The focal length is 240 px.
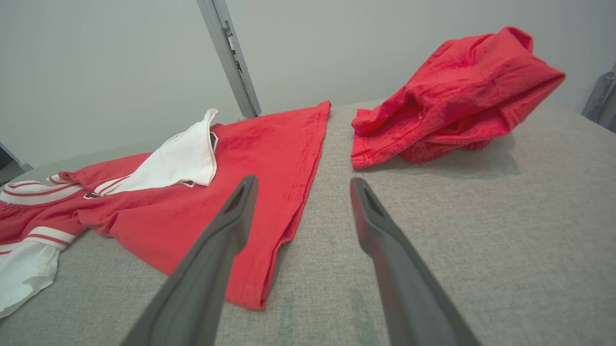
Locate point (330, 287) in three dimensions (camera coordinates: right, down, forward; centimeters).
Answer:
(1.6, 8.3, 16.6)

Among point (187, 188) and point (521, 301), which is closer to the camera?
point (521, 301)

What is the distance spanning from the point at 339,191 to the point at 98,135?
3.198 feet

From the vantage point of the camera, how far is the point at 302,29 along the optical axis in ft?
1.928

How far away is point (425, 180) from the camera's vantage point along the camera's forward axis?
222 millimetres

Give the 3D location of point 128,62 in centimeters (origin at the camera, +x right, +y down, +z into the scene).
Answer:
(-50.6, -30.9, 65.0)

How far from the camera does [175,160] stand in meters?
0.289

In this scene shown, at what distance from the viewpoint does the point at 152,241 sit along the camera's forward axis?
0.682 feet

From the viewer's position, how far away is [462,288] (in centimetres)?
15.1

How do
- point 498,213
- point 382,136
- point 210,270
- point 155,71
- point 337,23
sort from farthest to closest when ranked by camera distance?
point 155,71
point 337,23
point 382,136
point 498,213
point 210,270

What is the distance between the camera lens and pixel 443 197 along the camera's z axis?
0.205 meters

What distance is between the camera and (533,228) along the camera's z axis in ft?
0.557

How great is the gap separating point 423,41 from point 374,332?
671 millimetres

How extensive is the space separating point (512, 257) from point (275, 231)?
173mm

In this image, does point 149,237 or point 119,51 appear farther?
point 119,51

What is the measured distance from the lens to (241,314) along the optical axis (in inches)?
6.42

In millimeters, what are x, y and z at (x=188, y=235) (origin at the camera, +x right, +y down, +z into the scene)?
(-107, 58, 210)

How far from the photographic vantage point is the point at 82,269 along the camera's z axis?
21.7 cm

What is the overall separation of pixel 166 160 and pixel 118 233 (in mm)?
99

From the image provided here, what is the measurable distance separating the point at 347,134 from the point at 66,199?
1.179ft

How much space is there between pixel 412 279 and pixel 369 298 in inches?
4.38

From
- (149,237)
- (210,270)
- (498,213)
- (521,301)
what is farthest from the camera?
(149,237)

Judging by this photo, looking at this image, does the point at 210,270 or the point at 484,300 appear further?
the point at 484,300
